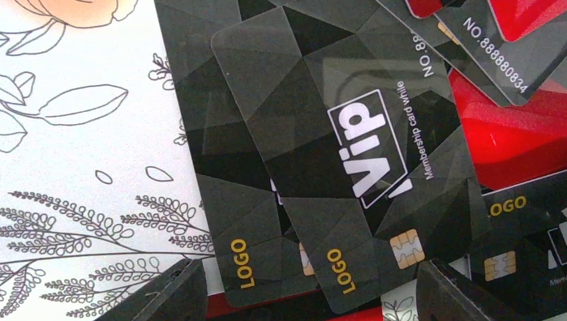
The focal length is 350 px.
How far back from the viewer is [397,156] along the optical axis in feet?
0.311

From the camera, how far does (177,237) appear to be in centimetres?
9.6

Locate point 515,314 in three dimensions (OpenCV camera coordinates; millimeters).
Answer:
(41, 27, 59)

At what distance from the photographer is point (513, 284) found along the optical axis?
0.110 meters

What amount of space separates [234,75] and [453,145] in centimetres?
6.3

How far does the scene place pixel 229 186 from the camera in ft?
0.307

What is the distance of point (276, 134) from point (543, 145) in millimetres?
79

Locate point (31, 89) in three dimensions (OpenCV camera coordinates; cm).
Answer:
(-5.8, -1.6, 8.3)

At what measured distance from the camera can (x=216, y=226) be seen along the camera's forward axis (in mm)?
96

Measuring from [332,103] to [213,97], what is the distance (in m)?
0.030

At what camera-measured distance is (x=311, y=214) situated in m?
0.098

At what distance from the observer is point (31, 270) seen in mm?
94

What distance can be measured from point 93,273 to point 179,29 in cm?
6.7

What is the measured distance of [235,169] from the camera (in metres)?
0.093

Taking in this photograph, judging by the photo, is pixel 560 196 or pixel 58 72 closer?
pixel 58 72

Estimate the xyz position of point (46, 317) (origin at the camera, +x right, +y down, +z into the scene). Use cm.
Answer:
(-6.3, 4.2, 9.8)

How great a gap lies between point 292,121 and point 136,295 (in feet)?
0.174

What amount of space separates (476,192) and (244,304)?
0.247 feet

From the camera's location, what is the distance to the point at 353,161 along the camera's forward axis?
0.311ft
